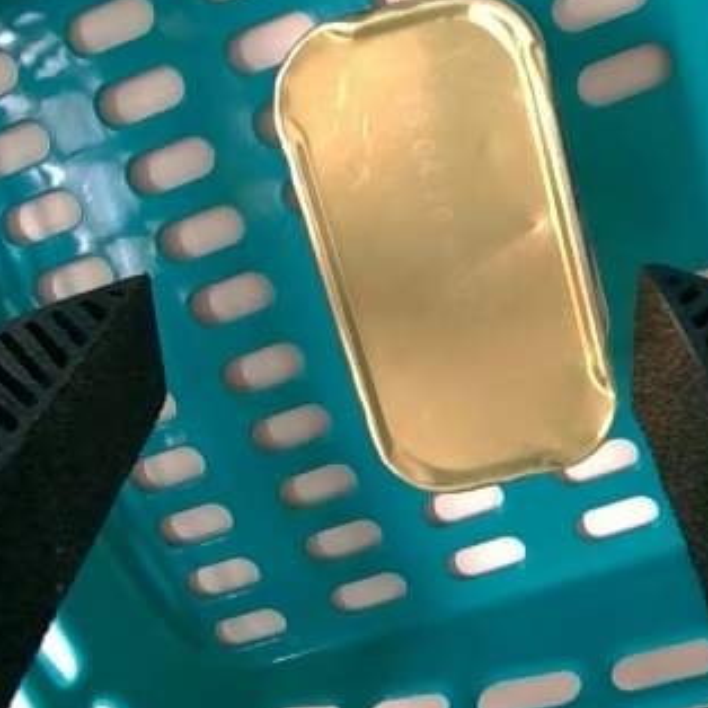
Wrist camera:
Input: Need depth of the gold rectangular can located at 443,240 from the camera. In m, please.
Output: 0.167 m
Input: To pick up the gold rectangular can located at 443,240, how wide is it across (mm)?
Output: 51 mm
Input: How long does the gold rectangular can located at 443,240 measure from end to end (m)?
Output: 0.094 m
